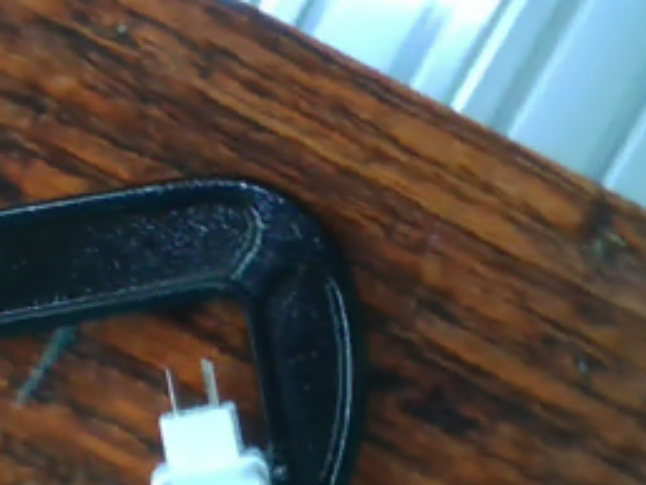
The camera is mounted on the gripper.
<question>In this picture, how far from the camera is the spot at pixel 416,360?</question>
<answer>About 42.4cm.</answer>
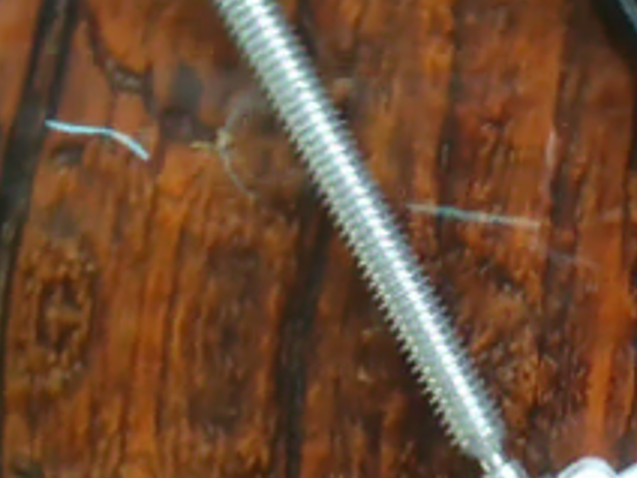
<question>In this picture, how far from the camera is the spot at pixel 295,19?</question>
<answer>About 37.0cm.</answer>
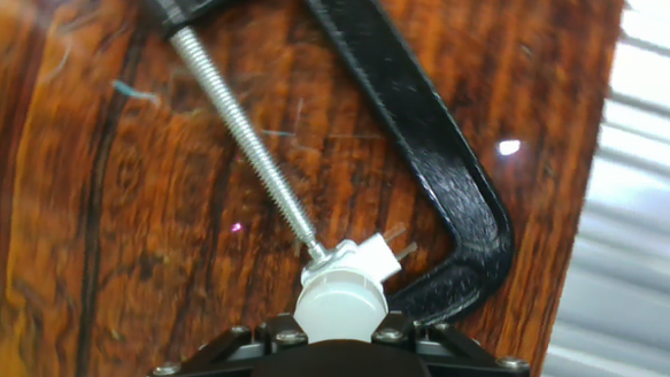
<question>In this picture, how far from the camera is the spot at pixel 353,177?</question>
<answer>About 36.2cm.</answer>
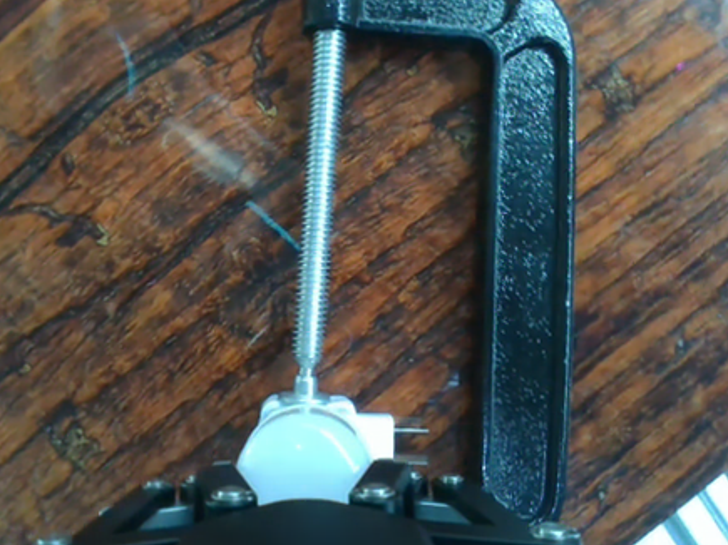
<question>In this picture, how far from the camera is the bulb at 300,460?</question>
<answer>About 22.4cm.</answer>
